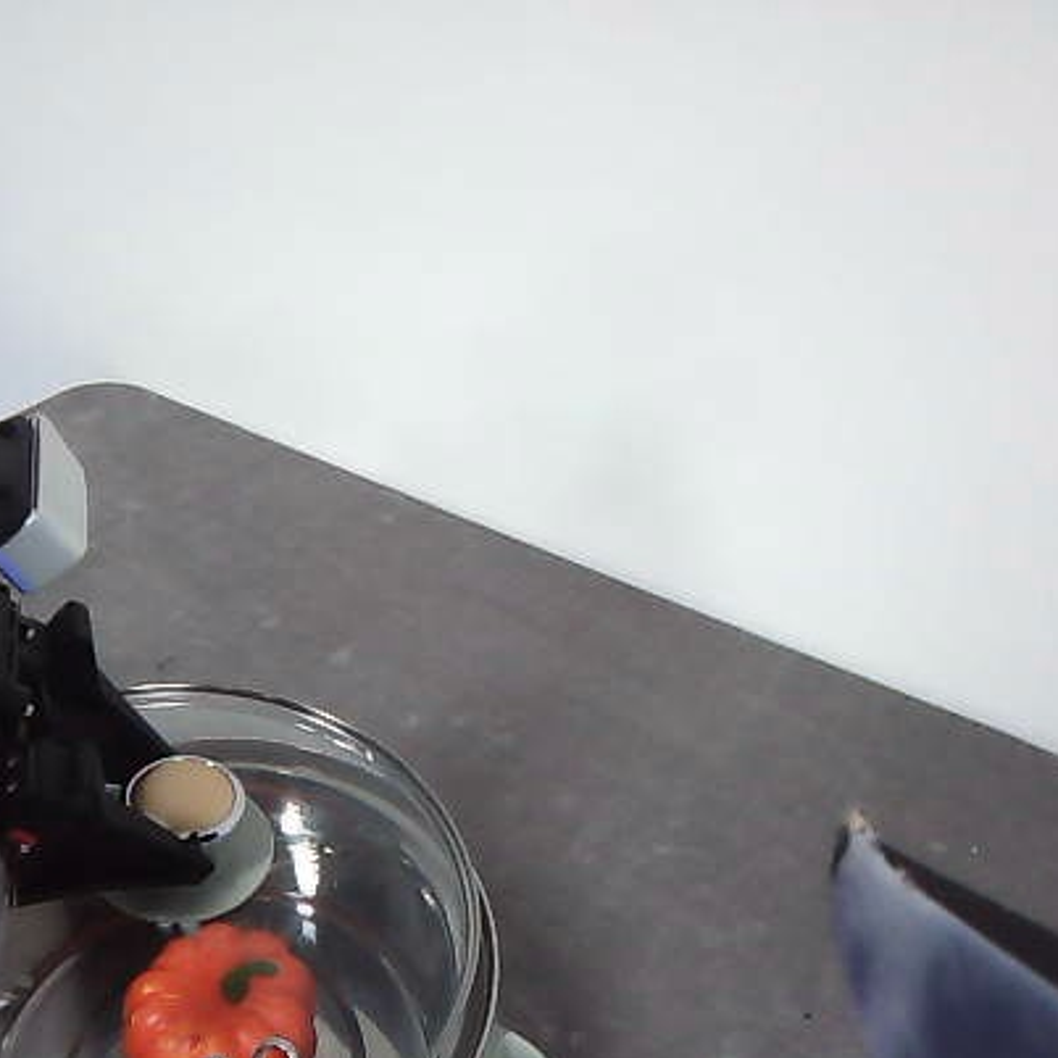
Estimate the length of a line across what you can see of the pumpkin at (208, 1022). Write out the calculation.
Actual span ≈ 7.8 cm
Endpoints: (125, 1022), (311, 1022)
Span in pixels = 311 − 125 = 186 px
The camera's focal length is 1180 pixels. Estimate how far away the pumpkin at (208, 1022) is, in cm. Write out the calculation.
Depth = focal length × actual span / span in pixels = 1180 × 7.8 / 186 = 49.5 cm
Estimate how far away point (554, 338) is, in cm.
84.1
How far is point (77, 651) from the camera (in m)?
0.434
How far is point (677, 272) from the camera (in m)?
0.763
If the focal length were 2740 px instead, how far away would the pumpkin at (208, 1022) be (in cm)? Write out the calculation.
Depth = focal length × actual span / span in pixels = 2740 × 7.8 / 186 = 114.9 cm
